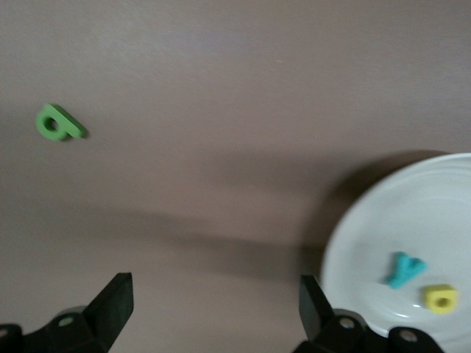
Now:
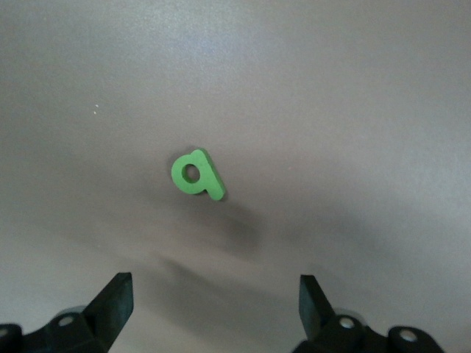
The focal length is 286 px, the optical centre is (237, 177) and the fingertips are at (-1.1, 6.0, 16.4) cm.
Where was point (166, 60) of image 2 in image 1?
out of view
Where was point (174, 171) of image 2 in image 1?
[38, 126]
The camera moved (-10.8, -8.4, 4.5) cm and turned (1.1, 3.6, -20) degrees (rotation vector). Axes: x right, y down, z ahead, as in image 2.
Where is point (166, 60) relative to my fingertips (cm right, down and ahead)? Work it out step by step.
Same point in image 1: out of view, so can't triangulate
Depth ~ 16.1 cm
Right of the camera = (x - centre x) * depth / focal length = (166 - 237) * 16.1 / 286 = -4.0 cm
Down from the camera = (y - centre y) * depth / focal length = (60 - 177) * 16.1 / 286 = -6.6 cm
Offset = (right, down, depth) - fingertips = (-4.0, -6.6, 16.1) - (-1.1, 6.0, 16.4) = (-2.9, -12.6, -0.3) cm
Would the fingertips close on that exact spot? no
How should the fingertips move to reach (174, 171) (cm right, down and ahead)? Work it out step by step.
Same point in image 1: (38, 126)
Lens distortion: small
Without the rotation = (38, 126) rotated by (-1.1, -3.6, 20) degrees = (42, 59)
Parallax in x = 42 - 174 = -132 px
Pixels from centre = 42 - 237 = -195 px
Depth = (focal length * move right - pixels from centre * move ahead) / parallax = (286 * (-10.8) - (-195) * 4.5) / (-132) = (-3088.8 - (-877.5)) / (-132) = -2211.3 / (-132) = 16.8 cm
Right of the camera = (x - centre x) * depth / focal length = (174 - 237) * 16.8 / 286 = -3.7 cm
Down from the camera = (y - centre y) * depth / focal length = (171 - 177) * 16.8 / 286 = -0.4 cm
Offset = (right, down, depth) - fingertips = (-3.7, -0.4, 16.8) - (-1.1, 6.0, 16.4) = (-2.6, -6.4, 0.4) cm
Would the fingertips close on that exact spot? no
